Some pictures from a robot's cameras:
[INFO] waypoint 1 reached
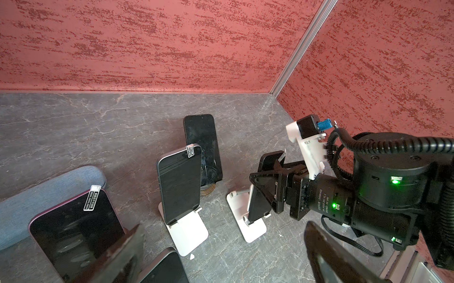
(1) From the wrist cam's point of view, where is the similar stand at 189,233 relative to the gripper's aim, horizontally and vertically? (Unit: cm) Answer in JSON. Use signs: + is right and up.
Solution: {"right_cm": -7.0, "up_cm": -21.7}
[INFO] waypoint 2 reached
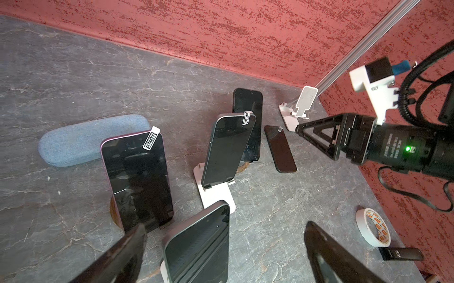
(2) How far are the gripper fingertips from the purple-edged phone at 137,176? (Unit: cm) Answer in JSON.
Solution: {"estimate_cm": 16.6}
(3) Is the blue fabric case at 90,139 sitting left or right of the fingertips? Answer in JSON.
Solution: {"estimate": "left"}
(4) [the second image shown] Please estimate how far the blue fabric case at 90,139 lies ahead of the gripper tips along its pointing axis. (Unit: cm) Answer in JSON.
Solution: {"estimate_cm": 18.8}
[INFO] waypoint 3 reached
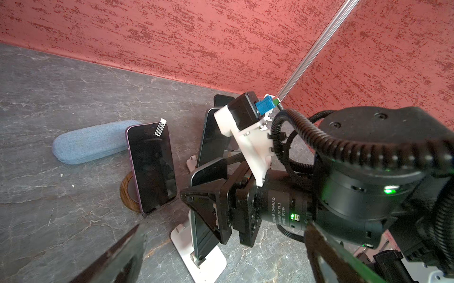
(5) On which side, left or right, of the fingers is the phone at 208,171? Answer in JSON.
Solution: {"estimate": "left"}
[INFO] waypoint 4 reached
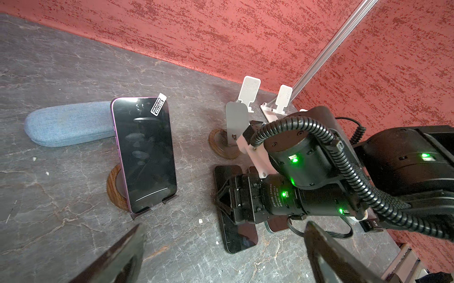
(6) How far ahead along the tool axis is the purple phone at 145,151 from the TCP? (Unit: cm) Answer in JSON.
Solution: {"estimate_cm": 12.7}
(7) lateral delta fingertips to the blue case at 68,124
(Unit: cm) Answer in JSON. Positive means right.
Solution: {"right_cm": -24.2}
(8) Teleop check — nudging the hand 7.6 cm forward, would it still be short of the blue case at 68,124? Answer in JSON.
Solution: {"estimate": true}
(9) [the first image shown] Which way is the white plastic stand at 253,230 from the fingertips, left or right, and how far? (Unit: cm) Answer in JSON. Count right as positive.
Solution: {"right_cm": 6.8}
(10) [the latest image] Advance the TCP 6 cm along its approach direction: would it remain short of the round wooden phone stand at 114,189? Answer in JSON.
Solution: {"estimate": true}
